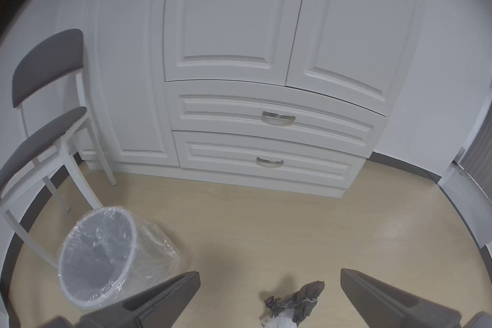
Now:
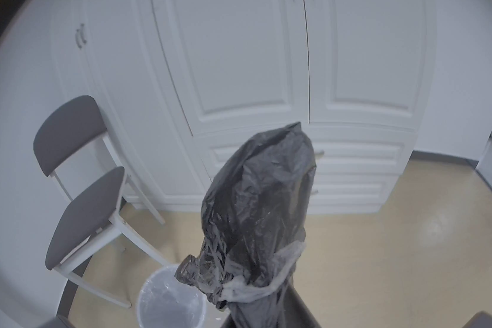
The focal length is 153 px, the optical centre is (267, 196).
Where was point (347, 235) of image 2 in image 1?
[308, 214]
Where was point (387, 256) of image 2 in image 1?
[348, 240]
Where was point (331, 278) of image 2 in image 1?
[289, 255]
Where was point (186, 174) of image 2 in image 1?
[149, 125]
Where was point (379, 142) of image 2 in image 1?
[350, 119]
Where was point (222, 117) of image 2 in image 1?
[200, 64]
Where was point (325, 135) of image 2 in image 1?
[298, 101]
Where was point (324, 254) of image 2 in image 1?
[283, 230]
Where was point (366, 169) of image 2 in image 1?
[334, 146]
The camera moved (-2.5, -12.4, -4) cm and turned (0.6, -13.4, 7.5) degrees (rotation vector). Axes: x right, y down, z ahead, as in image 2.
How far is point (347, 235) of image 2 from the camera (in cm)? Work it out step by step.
Same point in image 1: (308, 214)
Lens distortion: too large to triangulate
Depth by eye: about 64.4 cm
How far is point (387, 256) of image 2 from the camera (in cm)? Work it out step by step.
Same point in image 1: (348, 240)
Lens distortion: too large to triangulate
Depth by eye: about 53.5 cm
